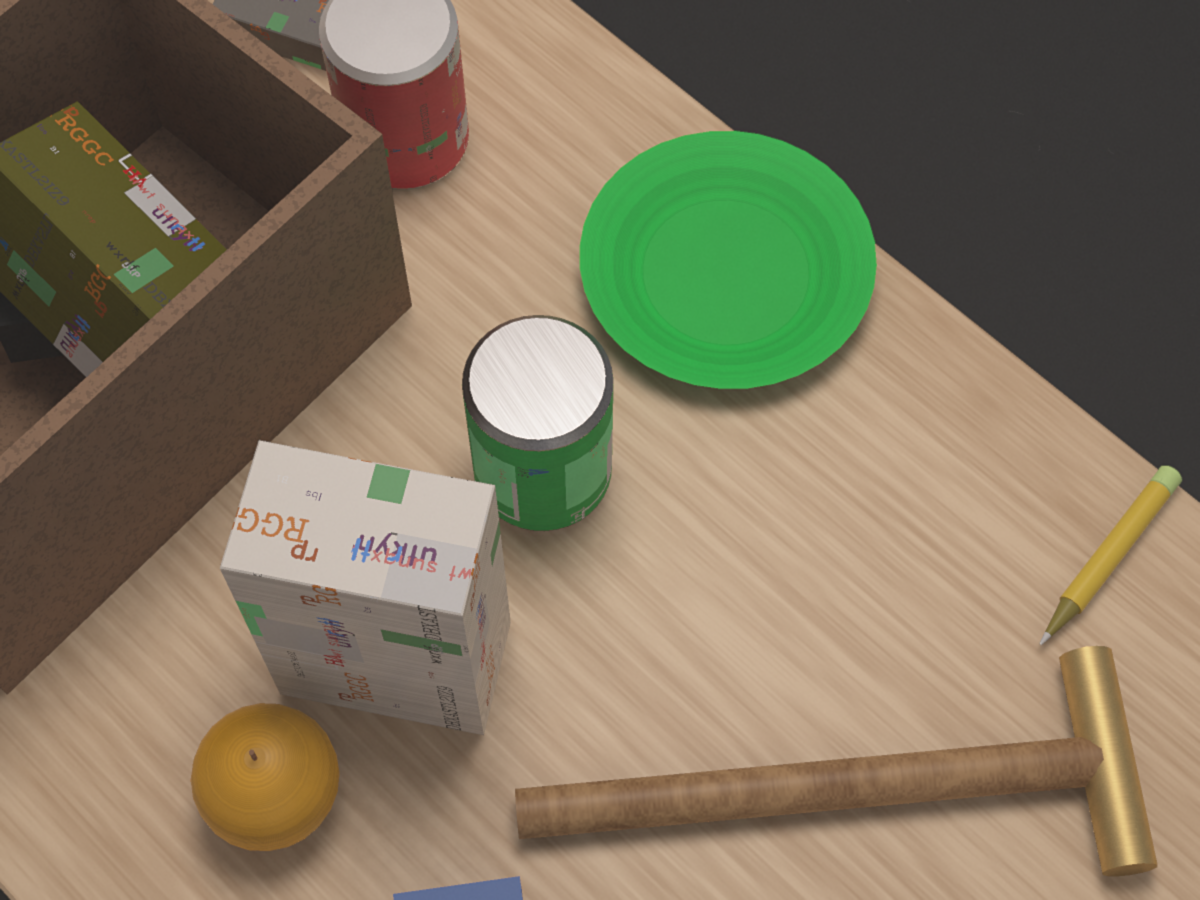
distance from camera to the box seen at (372, 585):
0.833 metres
the can seen at (540, 420) camera depth:
0.942 metres
the marker seen at (1113, 548) camera distance:
1.019 metres
the plate seen at (727, 259) depth value:
1.101 metres
the spot at pixel (65, 549) distance to camera:
0.949 metres
